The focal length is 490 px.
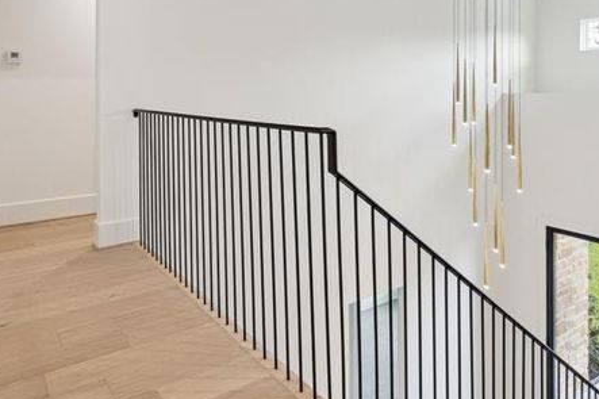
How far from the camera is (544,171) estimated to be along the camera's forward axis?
6340mm

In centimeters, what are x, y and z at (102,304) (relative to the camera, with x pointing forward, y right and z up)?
(289, -112, -56)

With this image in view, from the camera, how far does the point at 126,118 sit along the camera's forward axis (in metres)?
3.78

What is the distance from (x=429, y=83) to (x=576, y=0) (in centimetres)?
265

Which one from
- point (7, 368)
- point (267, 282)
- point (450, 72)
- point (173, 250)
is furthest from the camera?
point (450, 72)

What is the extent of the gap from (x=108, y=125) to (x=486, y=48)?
4.97 meters

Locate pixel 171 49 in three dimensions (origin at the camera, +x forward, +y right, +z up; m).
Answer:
(3.89, -1.07, 1.27)

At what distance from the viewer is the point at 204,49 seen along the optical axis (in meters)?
4.07

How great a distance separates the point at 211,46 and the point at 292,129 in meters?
2.53

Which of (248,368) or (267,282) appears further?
(267,282)

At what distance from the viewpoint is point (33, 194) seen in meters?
4.73

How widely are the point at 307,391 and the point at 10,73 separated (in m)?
4.07

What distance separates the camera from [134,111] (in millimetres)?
3772

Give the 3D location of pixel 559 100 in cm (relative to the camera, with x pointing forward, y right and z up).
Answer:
(606, 328, 129)

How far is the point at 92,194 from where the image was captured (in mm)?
5078

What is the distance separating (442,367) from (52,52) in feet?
20.0

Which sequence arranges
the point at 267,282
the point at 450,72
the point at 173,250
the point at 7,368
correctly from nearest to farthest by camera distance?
1. the point at 7,368
2. the point at 173,250
3. the point at 267,282
4. the point at 450,72

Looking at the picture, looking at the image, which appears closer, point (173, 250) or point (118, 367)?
point (118, 367)

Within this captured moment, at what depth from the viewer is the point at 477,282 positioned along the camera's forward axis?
23.6 ft

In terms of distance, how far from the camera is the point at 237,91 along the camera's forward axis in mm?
4335

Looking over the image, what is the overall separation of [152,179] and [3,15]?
231 centimetres

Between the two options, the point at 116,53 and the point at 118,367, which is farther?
the point at 116,53

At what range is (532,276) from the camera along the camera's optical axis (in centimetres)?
669
